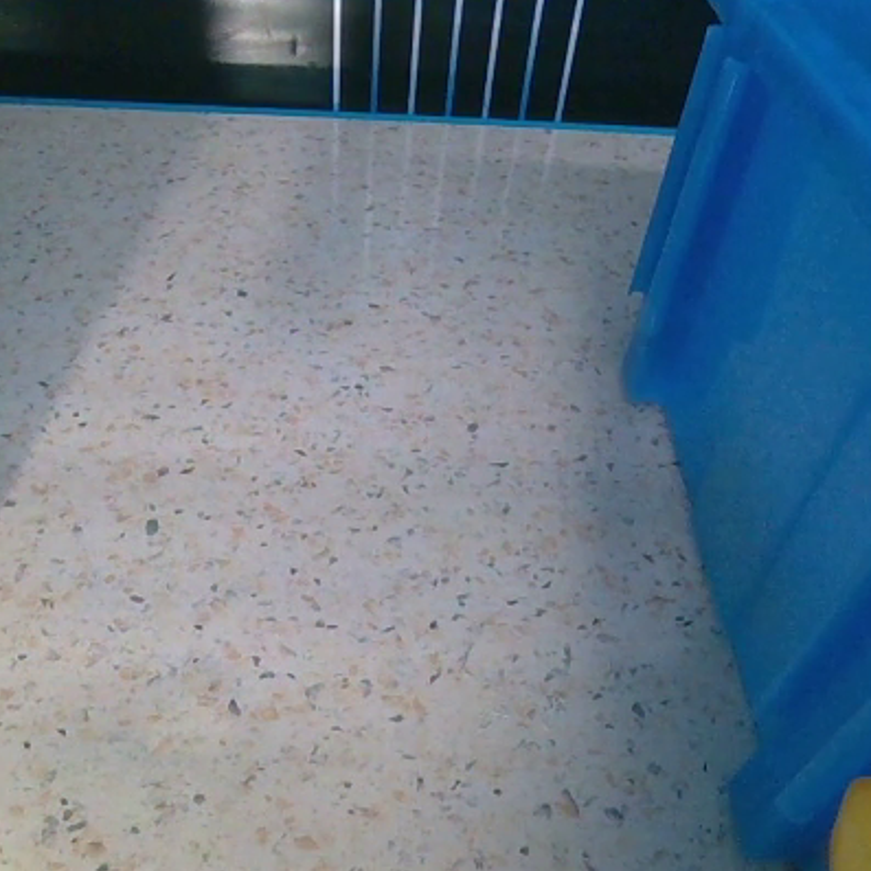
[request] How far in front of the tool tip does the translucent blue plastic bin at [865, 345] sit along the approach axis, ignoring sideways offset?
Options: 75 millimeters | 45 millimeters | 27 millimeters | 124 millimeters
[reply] 75 millimeters
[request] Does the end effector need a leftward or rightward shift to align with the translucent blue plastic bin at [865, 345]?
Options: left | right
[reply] right
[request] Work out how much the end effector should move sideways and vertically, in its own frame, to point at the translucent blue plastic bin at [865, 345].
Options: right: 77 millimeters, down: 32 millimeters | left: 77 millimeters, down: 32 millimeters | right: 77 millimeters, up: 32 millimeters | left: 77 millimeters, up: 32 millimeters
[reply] right: 77 millimeters, up: 32 millimeters
